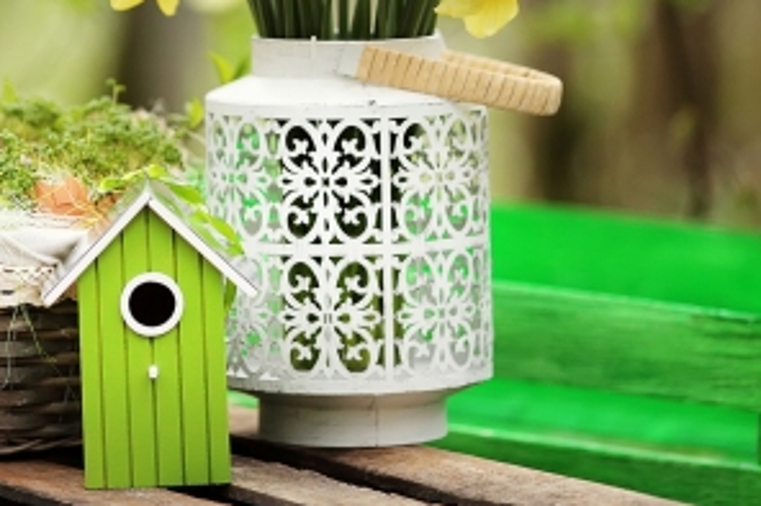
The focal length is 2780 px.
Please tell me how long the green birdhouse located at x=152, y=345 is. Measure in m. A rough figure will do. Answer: 0.2 m
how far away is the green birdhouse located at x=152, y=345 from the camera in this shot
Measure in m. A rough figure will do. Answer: 1.6 m
